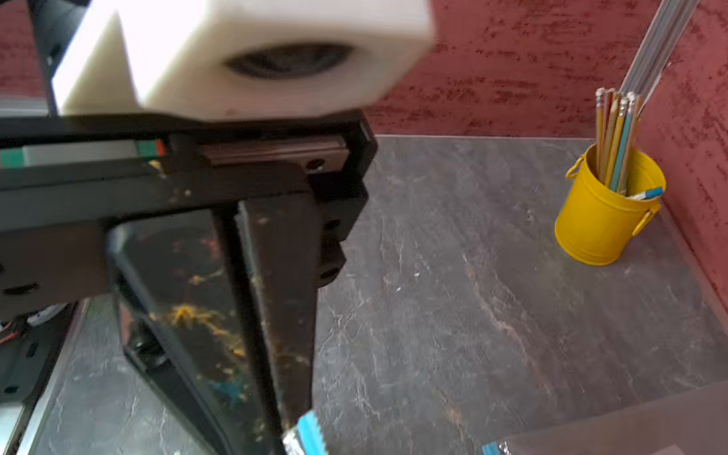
Let me know the depth of the spot at pixel <397, 272>.
=> 526 millimetres
From where this photo was taken, how far away is the spot at pixel <604, 448>?
=> 398 millimetres
Is it the case that the spot at pixel <661, 5> lies farther from the camera than the spot at pixel <258, 343>?
=> Yes
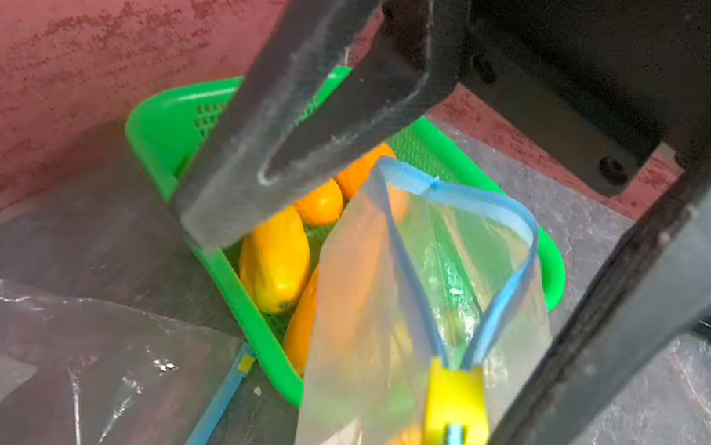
Let me know the depth of the spot at pixel <213, 173>.
=> 91 millimetres
From where this photo was taken, how far away is the spot at pixel <258, 187>?
=> 102 millimetres
Is it the case that the spot at pixel <556, 80> lies farther from the camera than the spot at pixel <222, 341>?
=> No
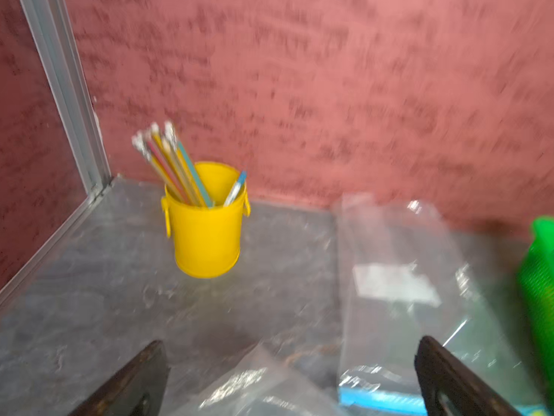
Let me know the depth of the basket at <548, 296>.
=> 346 millimetres
From where this photo was taken, how far away is the spot at pixel <368, 384>?
=> 282 millimetres
Is it the case that the spot at pixel <160, 375> lies farther from the camera than the spot at pixel <404, 326>?
=> No
